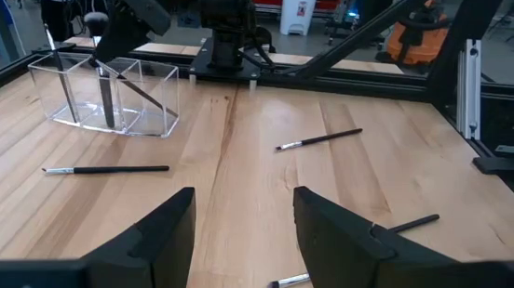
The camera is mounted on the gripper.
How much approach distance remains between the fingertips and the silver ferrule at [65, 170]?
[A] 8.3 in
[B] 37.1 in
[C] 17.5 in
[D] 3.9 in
[A] 8.3 in

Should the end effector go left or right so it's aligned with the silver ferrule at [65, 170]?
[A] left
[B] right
[A] left

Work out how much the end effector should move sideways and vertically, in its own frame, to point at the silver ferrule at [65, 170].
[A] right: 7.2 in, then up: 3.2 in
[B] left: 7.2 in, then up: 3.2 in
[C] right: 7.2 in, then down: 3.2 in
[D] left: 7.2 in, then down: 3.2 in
[D] left: 7.2 in, then down: 3.2 in

